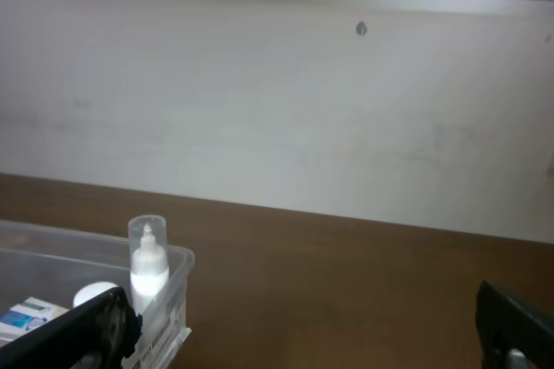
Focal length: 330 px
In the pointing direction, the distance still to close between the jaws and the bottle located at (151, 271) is 15.3 cm.
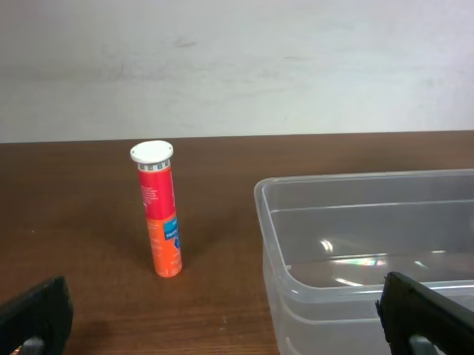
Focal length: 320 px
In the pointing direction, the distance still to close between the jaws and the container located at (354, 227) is 19.8 cm.
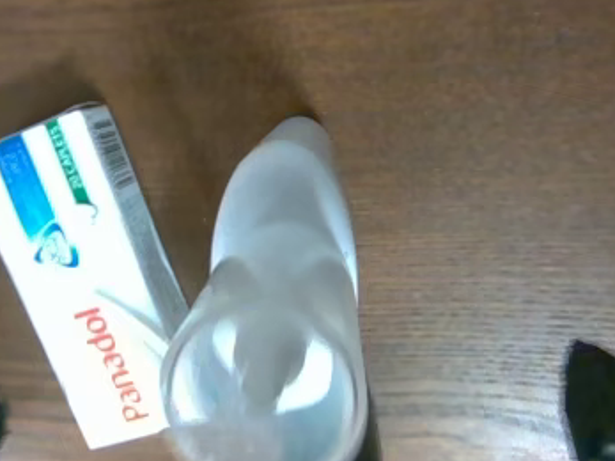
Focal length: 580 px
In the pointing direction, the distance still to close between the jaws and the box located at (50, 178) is 11.0 cm.
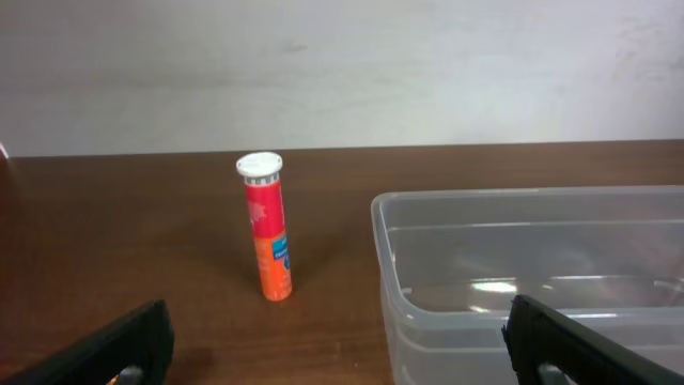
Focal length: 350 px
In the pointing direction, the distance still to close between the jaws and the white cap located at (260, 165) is 17.5 cm.
